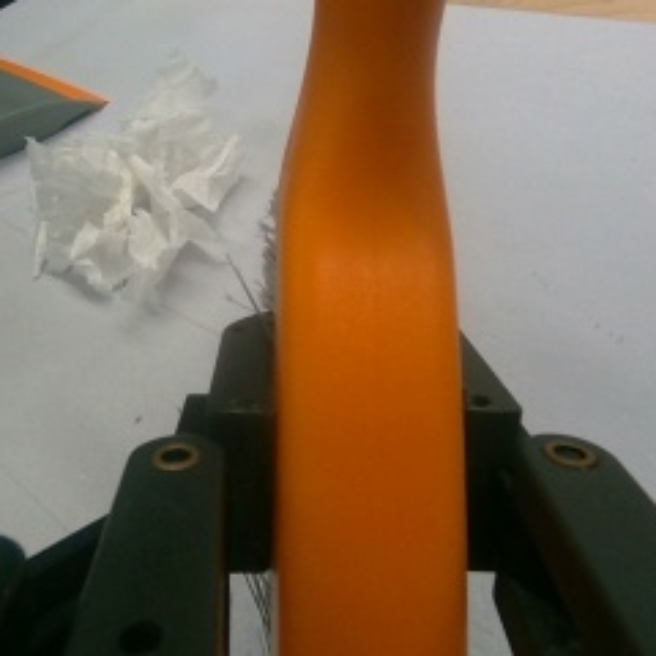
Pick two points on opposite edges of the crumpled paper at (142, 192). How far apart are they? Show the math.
Real size ≈ 11.9 cm
Edge pixels: (34, 253), (240, 139)
Size in pixels = √((240 - 34)² + (253 - 139)²) = 235 px
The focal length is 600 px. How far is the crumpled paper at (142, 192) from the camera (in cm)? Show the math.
Distance = focal length · real size / size in pixels = 600 · 11.9 / 235 = 30.4 cm
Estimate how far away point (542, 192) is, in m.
0.26
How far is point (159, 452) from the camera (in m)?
0.07
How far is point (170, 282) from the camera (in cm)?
27.5
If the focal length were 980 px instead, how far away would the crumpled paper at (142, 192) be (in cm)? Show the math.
Distance = focal length · real size / size in pixels = 980 · 11.9 / 235 = 49.6 cm
